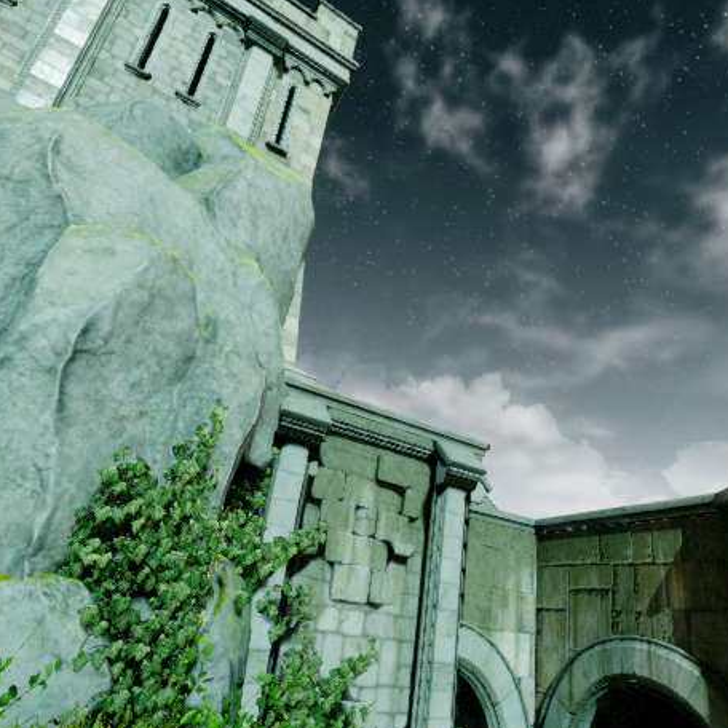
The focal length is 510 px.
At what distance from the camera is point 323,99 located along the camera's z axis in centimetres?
1380

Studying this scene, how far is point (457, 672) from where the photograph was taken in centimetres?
928

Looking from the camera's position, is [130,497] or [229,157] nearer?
[130,497]

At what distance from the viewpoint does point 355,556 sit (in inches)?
353

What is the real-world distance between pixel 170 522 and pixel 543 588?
8.65m

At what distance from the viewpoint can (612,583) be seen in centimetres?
933

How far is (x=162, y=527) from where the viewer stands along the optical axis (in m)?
5.76

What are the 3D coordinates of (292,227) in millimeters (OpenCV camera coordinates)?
(-1342, -2632, 10742)

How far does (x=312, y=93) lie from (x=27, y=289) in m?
9.26

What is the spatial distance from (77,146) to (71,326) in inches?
138

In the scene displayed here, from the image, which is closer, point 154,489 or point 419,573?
point 154,489

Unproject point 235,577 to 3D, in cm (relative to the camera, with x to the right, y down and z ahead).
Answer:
(-185, 316, 742)

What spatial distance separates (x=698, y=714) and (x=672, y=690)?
19.2 inches

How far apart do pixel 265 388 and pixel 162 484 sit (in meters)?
2.11

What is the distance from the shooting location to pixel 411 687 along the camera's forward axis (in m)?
8.60

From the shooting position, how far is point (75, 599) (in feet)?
17.0

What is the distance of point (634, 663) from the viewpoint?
8202 mm

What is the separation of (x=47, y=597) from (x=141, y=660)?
1.11 metres

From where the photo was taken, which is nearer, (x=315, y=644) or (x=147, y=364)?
(x=147, y=364)

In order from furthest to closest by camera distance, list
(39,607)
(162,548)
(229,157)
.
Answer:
(229,157), (162,548), (39,607)

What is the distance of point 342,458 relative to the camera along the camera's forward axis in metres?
9.71

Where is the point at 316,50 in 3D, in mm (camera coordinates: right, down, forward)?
(-1066, -7736, 13958)

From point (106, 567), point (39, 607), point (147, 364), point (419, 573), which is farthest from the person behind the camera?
point (419, 573)
